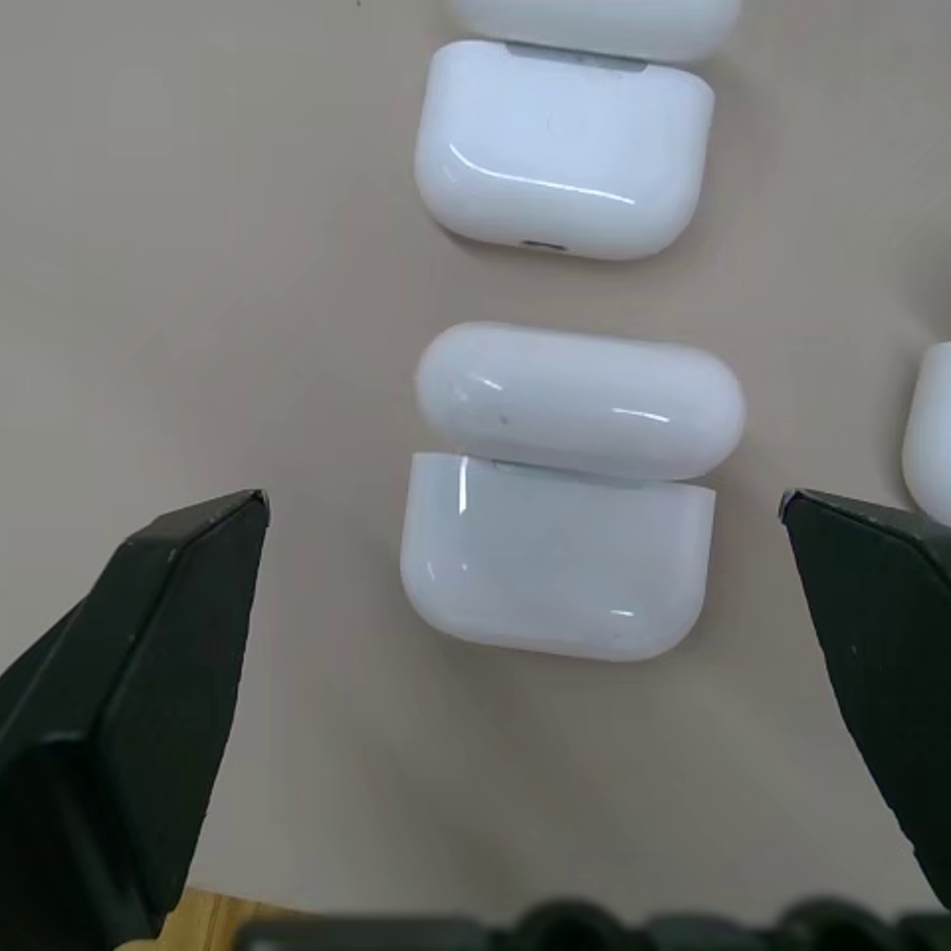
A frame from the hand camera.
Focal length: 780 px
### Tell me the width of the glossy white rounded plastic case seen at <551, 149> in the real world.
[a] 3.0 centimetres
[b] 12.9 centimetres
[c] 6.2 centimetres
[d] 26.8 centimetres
a

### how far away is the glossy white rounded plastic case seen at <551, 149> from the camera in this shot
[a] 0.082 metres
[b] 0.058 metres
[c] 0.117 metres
c

